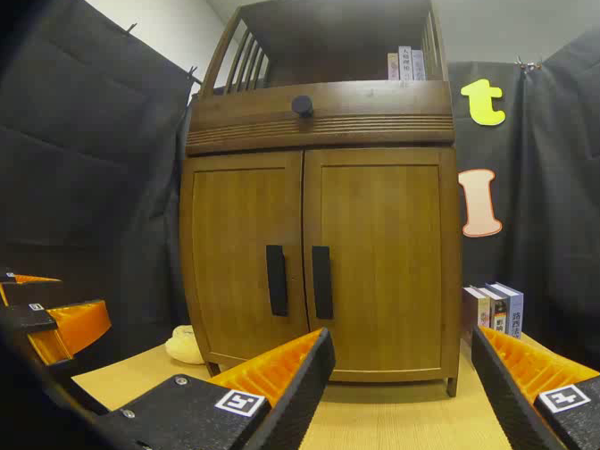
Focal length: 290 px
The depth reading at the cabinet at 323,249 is 492 millimeters.
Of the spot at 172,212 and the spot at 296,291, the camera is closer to the spot at 296,291.
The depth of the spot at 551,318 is 625 millimeters.
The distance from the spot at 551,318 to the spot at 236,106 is 1148 millimeters.
